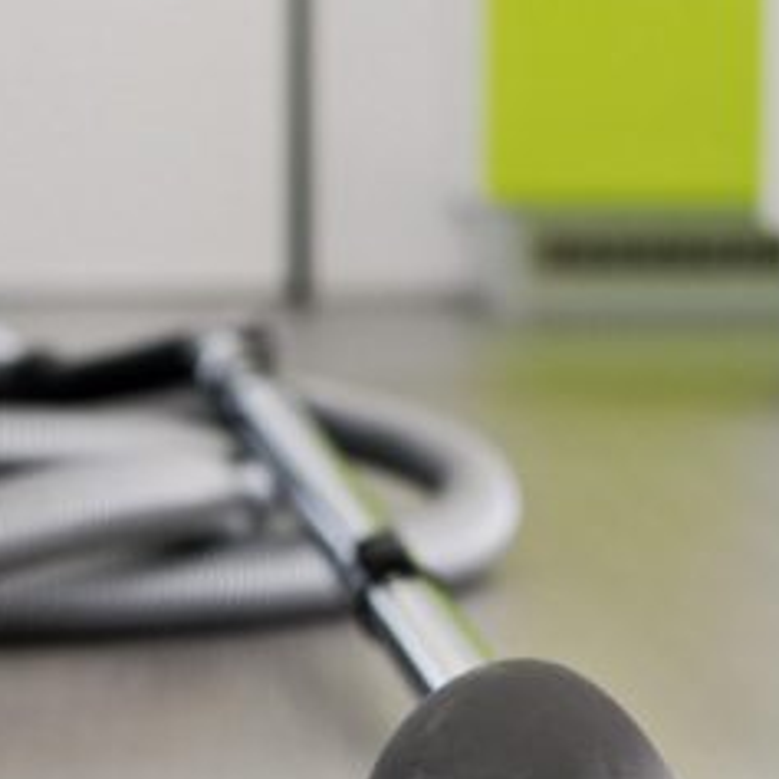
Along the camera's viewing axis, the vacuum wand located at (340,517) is one hundred ninety-two centimetres out.
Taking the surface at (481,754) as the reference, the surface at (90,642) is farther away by seventy-three centimetres.
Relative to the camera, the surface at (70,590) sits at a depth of two hundred nineteen centimetres.
